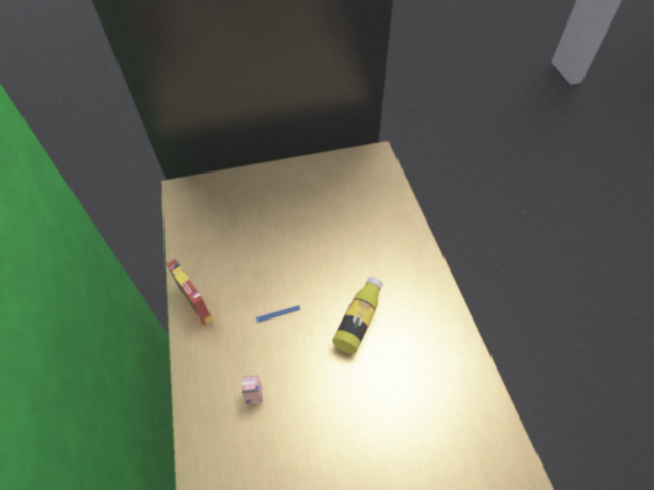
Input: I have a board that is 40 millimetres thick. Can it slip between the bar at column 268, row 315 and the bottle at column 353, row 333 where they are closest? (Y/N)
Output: Y.
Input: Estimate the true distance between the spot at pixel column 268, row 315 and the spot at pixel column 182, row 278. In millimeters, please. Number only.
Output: 158
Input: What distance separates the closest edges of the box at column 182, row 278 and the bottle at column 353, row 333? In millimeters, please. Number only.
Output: 212
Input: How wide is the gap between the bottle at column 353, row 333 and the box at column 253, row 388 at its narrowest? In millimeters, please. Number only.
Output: 131
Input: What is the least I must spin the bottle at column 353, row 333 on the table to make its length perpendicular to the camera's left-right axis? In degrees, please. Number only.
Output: 26
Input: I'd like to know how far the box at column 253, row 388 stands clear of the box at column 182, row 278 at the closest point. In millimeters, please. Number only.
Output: 139
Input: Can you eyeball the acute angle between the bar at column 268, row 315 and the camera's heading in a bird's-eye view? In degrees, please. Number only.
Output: 73
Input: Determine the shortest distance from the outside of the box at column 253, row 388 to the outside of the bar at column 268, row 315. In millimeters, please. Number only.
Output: 113
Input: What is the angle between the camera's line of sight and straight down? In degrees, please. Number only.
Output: 36
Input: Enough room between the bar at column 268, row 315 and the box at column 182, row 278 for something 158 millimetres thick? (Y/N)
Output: N.
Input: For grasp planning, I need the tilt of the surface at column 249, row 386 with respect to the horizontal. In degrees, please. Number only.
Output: 1
